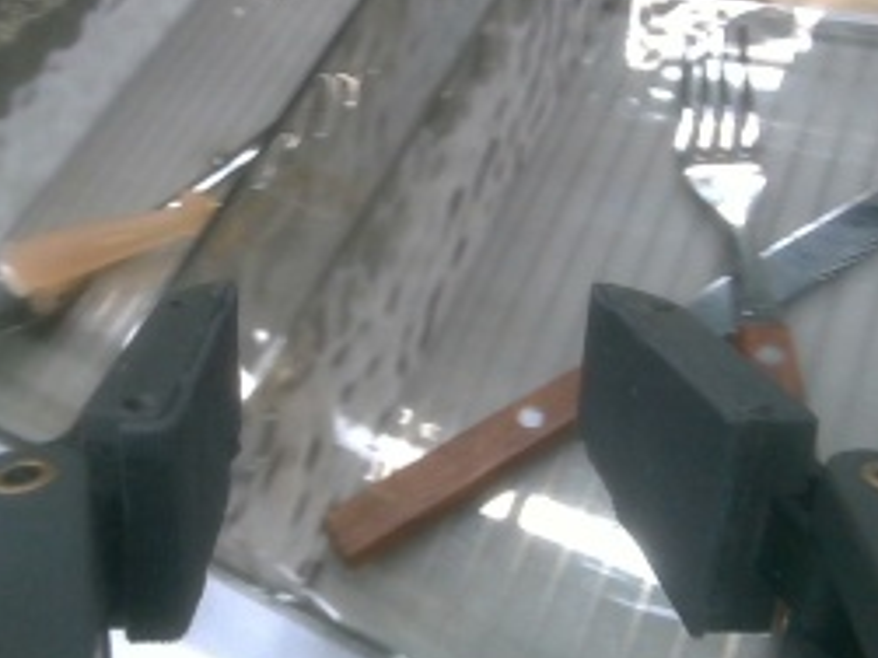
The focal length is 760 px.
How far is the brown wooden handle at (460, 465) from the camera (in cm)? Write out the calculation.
True span ≈ 1.4 cm
Endpoints: (447, 443), (476, 491)
Apparent span = sqrt((476 - 447)^2 + (491 - 443)^2) = 56 px
Depth = focal length * true span / apparent span = 760 * 1.4 / 56 = 19.0 cm
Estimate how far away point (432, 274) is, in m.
0.218
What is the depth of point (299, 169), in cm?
20.9
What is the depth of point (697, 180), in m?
0.246
